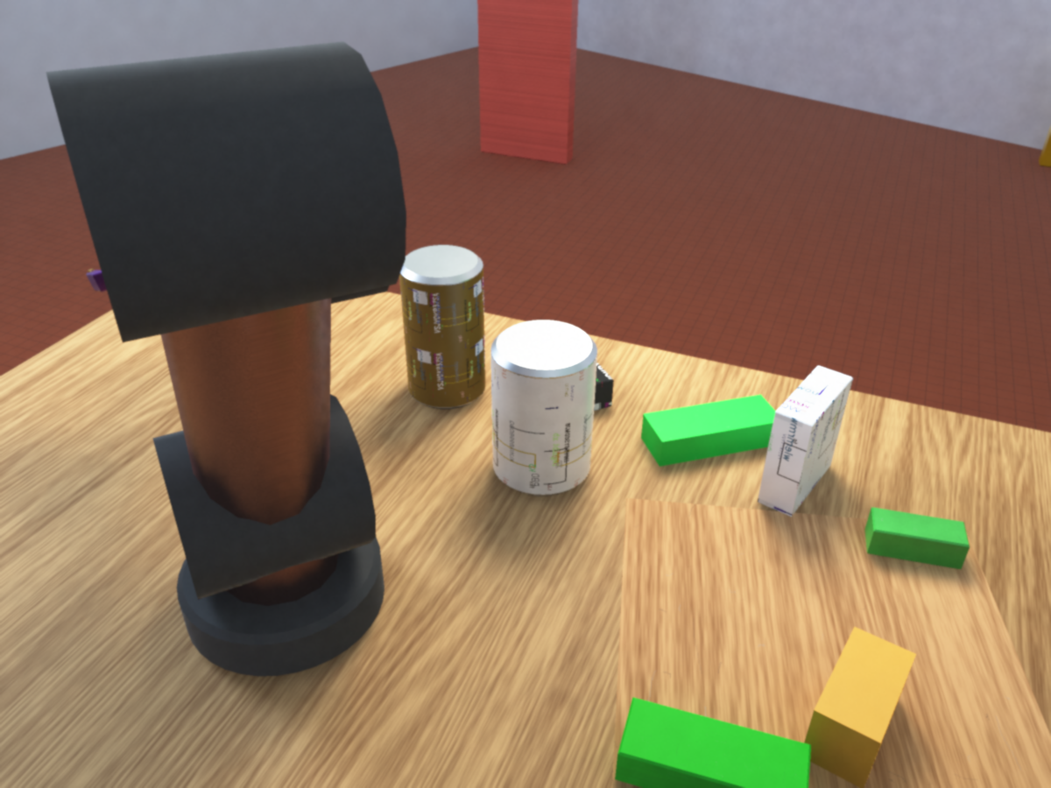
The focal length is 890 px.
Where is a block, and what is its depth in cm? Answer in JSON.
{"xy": [916, 538], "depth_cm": 58.5}
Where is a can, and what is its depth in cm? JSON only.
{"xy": [444, 326], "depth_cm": 69.2}
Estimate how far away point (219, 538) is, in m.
0.462
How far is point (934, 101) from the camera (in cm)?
336.5
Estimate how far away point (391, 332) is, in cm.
84.6
